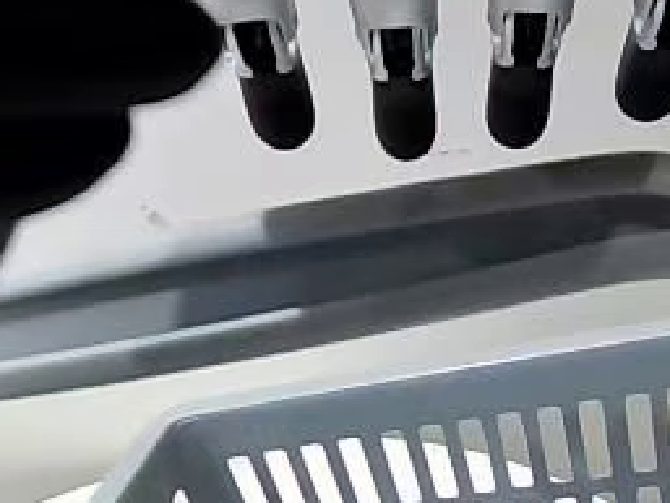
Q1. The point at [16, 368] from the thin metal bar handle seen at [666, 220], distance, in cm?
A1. Estimated: 11.3cm.

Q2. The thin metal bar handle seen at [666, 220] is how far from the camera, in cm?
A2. The thin metal bar handle seen at [666, 220] sits about 11.8cm away.

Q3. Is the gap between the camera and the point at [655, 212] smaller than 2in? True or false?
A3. False

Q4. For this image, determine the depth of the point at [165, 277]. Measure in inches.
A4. Depth: 5.4in.

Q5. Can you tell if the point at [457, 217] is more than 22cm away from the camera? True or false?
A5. False

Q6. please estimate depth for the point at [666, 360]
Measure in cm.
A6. 27.4cm.

